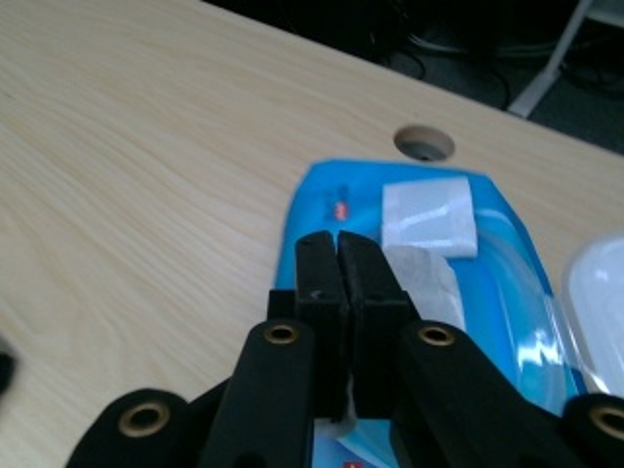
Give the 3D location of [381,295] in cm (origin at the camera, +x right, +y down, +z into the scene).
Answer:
(1.2, 1.1, 7.4)

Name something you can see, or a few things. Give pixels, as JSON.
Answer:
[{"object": "thin white sheet", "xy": [418, 272]}]

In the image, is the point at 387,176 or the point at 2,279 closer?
the point at 387,176

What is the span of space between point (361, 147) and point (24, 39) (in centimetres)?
37.6

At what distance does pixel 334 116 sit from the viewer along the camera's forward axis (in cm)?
35.6

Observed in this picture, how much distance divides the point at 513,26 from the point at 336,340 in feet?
5.934

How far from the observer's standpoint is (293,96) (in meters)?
0.372

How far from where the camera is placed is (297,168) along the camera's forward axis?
1.024 ft

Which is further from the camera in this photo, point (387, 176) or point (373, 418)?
point (387, 176)

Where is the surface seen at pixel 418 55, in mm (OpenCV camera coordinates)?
(363, -613, 1470)

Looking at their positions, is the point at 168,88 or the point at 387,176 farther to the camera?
the point at 168,88

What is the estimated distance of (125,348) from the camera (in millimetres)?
218

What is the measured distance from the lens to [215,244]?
0.867 feet

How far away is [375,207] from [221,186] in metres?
0.137

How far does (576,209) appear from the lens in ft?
0.985

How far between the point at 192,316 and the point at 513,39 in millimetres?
1690

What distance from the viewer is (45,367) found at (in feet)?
0.686

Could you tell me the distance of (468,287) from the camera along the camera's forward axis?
0.173m
